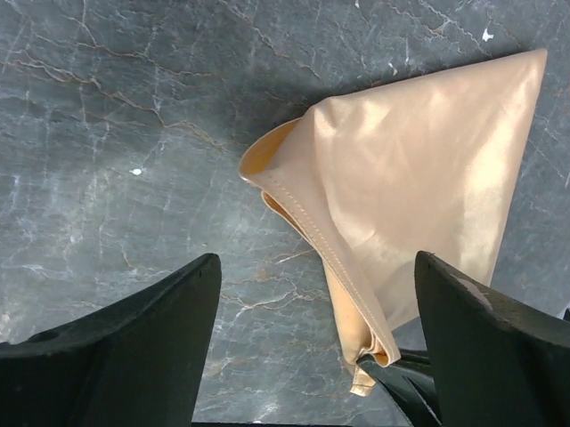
### Should the TCP slide left or right to align with the napkin @ [418, 178]?
Right!

### what's the forward distance to the napkin @ [418, 178] from the fingertips along the tool axis
117 mm more.

